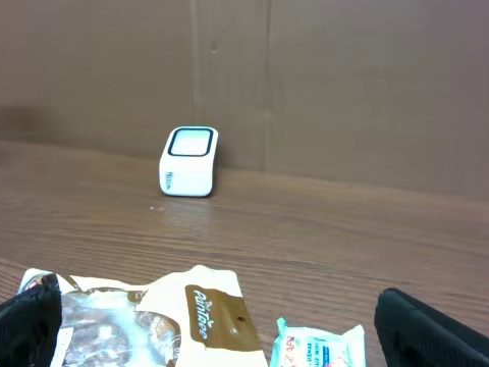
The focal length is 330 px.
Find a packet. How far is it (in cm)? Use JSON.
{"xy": [309, 347], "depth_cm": 26.0}
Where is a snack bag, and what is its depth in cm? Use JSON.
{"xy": [173, 322], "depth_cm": 28.4}
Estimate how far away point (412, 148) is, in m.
0.534
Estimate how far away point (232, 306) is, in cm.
32.1
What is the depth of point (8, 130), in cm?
90.1
